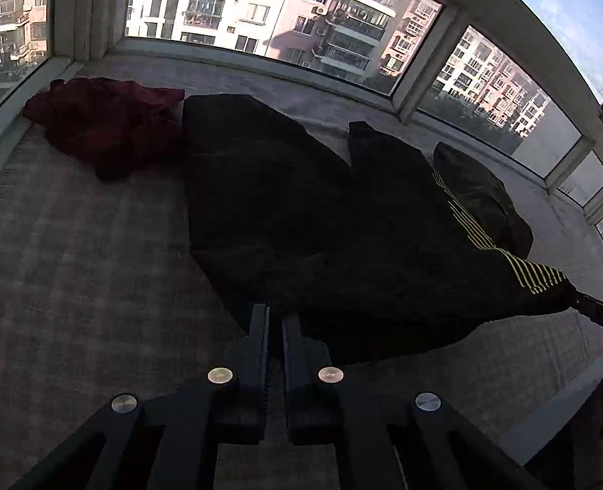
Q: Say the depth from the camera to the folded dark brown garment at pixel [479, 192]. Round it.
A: About 51 centimetres
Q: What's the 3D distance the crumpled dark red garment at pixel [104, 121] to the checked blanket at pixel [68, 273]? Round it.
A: About 19 centimetres
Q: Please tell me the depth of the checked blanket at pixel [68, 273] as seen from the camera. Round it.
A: About 22 centimetres
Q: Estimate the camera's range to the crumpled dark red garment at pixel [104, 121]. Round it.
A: About 29 centimetres
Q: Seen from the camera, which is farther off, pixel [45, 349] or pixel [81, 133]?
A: Pixel [81, 133]
